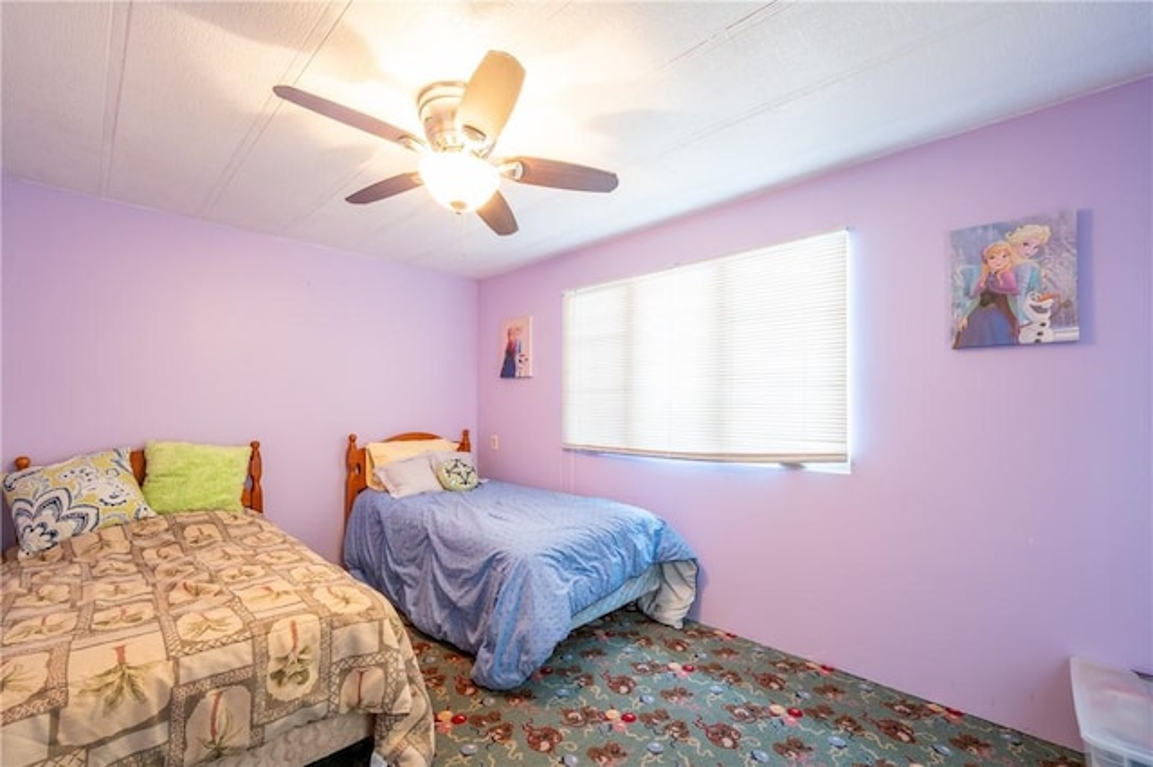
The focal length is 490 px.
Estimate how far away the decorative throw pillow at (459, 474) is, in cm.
338.7
